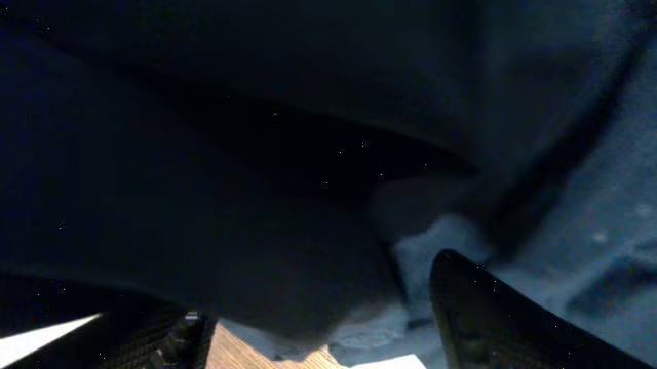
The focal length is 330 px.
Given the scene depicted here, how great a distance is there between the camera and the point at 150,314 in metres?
0.06

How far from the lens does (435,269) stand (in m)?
0.10

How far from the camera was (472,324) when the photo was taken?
7.4cm

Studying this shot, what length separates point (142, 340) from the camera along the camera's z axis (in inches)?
2.33

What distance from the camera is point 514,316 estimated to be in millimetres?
59

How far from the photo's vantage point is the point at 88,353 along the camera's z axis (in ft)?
0.16

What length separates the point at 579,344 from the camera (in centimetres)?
5.1

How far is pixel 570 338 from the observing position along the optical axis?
5.2 centimetres
